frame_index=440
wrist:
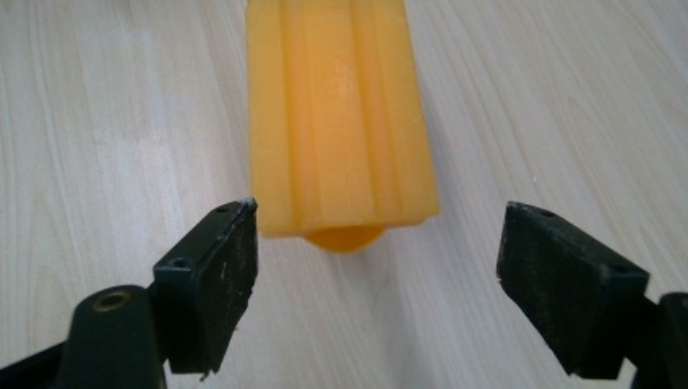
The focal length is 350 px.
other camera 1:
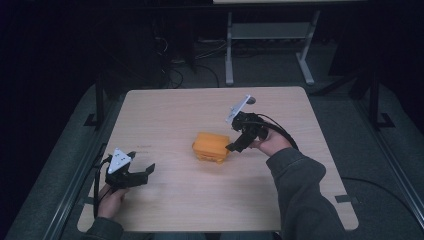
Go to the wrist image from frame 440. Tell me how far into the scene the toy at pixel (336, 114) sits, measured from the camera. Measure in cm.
Maybe 14 cm.
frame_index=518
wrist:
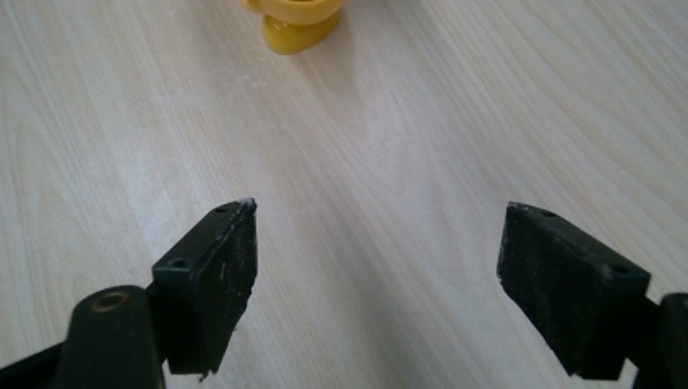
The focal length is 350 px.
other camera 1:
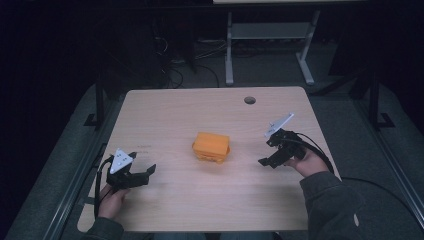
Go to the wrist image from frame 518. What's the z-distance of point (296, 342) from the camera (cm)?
Maybe 17 cm.
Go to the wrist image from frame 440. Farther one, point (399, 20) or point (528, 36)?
Probably point (528, 36).
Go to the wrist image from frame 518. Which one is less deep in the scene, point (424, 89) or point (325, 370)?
point (325, 370)
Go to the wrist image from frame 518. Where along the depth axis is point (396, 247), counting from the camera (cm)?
Estimated at 18 cm.
